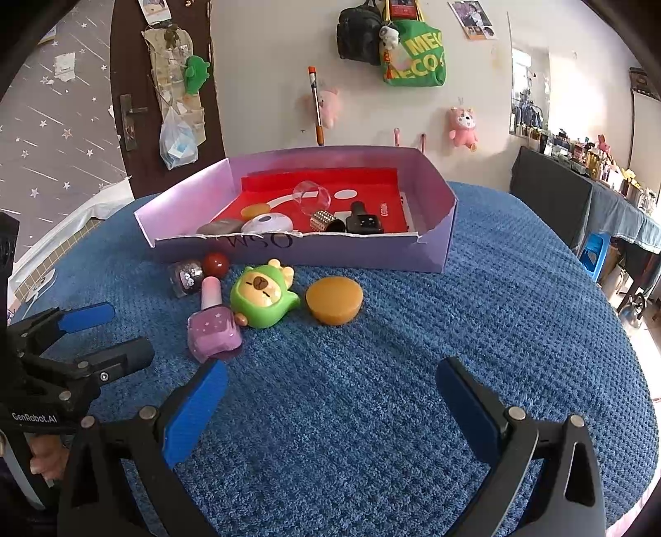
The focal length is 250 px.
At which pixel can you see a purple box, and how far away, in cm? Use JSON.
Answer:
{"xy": [372, 252], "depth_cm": 19.8}

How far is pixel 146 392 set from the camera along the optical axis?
0.129 meters

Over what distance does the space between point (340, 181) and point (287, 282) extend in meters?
0.255

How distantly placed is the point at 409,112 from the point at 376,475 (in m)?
1.479

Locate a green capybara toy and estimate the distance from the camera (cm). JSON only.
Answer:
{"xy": [262, 300], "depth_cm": 15.6}

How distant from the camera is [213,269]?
205 mm

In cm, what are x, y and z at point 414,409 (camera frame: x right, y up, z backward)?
(4.5, -6.5, -12.0)

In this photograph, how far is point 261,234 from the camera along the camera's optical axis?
19.5 cm

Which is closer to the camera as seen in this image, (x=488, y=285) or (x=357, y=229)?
(x=488, y=285)

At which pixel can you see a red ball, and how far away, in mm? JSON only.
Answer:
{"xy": [216, 263], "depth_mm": 206}

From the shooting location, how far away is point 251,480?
94 mm

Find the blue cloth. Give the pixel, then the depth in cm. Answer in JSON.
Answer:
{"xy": [496, 310], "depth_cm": 16.6}

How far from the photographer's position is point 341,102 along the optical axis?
1.098 meters

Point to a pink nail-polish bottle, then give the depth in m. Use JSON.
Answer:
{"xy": [213, 326], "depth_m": 0.150}

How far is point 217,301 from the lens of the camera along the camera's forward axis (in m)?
0.177

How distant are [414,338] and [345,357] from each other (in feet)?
0.150

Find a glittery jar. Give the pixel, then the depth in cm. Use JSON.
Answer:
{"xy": [186, 277], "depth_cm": 19.4}

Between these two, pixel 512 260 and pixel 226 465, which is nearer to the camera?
pixel 226 465

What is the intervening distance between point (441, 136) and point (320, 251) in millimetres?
1378

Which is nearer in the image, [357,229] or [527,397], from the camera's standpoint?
[527,397]

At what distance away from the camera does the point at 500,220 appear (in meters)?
0.287

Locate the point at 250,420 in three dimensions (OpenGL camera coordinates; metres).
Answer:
(-0.044, -0.072, -0.120)

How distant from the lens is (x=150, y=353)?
117mm
